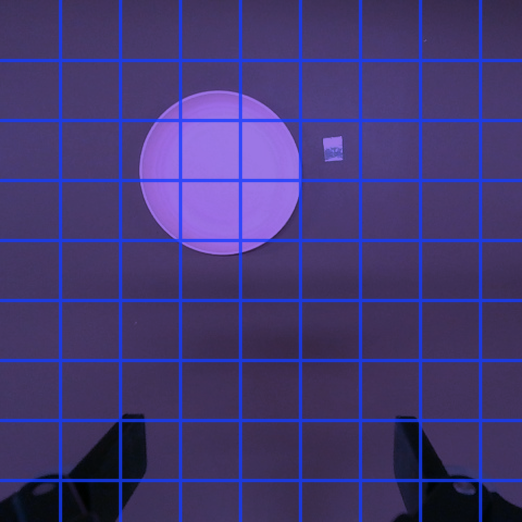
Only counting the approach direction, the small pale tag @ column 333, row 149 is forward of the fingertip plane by 39.5 centimeters.
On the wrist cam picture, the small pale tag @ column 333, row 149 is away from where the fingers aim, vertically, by 17.8 centimeters up.
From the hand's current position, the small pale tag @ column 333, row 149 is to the right.
